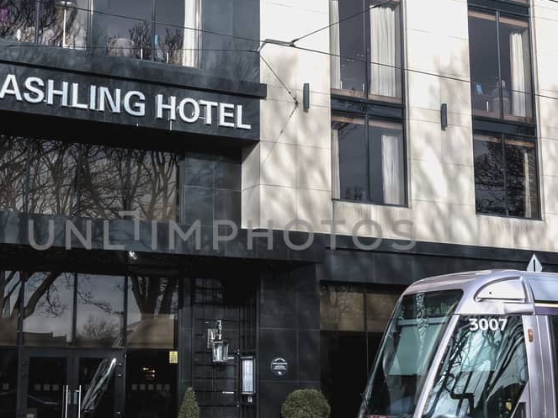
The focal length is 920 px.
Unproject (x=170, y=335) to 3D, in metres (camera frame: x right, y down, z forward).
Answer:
(-2.20, 2.58, 18.56)

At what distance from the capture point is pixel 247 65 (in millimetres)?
19512

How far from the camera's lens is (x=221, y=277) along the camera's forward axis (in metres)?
19.2

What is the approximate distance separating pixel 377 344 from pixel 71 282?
6.79m

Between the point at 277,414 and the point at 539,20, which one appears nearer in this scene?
the point at 277,414

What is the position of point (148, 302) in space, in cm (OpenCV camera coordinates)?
(-264, 189, 1850)

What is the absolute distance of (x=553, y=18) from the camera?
23.3 m

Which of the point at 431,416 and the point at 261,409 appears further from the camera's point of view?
the point at 261,409

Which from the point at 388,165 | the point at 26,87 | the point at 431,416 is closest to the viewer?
the point at 431,416

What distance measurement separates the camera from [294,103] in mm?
19731

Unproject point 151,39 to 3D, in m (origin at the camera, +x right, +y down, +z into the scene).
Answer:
(-2.65, -3.49, 19.00)

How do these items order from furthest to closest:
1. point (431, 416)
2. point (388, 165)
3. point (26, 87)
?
point (388, 165)
point (26, 87)
point (431, 416)

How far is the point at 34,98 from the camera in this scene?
56.1ft

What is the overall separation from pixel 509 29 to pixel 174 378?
11.8 m

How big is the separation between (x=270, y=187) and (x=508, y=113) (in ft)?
22.4

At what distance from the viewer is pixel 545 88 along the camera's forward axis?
75.0 feet

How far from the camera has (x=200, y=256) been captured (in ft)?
57.8

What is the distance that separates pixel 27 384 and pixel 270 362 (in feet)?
15.9

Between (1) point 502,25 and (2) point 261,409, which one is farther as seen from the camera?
(1) point 502,25

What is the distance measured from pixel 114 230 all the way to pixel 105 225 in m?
0.18

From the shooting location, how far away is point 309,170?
64.4ft

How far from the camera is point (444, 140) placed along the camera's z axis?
21335mm

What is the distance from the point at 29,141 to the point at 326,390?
8.00 metres
